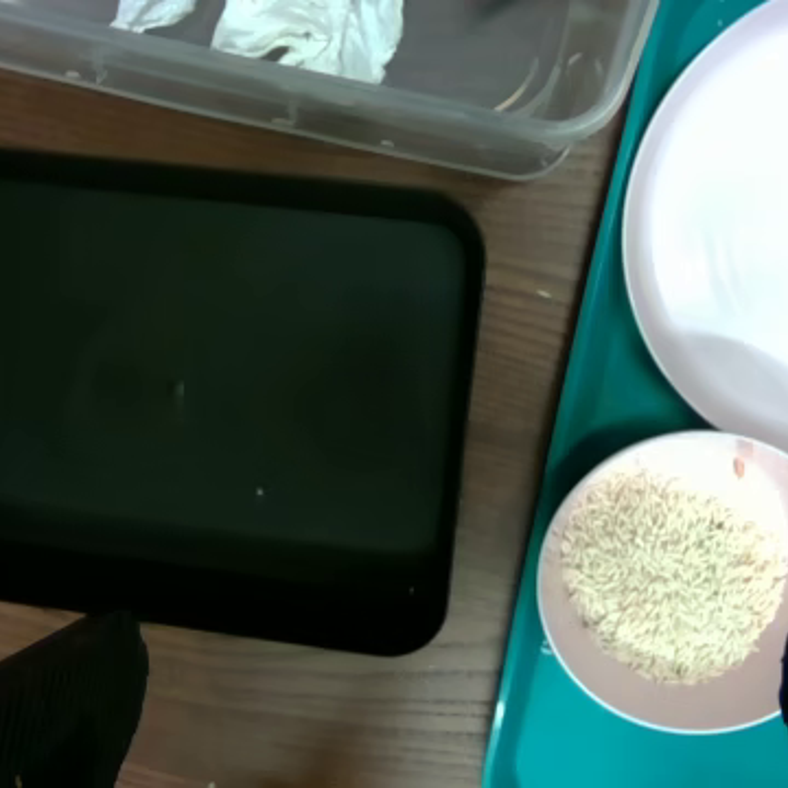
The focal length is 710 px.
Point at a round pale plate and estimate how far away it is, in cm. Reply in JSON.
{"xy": [778, 491], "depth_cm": 29.2}
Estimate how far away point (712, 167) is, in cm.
28.2
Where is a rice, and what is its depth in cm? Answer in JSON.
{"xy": [675, 568], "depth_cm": 29.6}
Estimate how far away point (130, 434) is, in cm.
32.4
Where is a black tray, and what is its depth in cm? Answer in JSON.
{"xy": [145, 349], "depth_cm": 31.7}
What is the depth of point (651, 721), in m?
0.276
